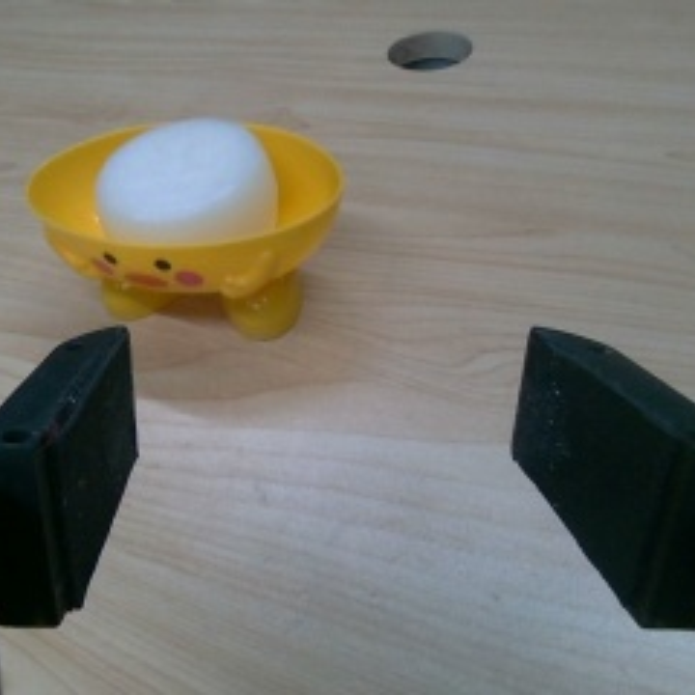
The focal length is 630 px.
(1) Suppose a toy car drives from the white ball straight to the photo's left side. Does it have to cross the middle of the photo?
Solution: No.
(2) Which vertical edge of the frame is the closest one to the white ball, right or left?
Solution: Left.
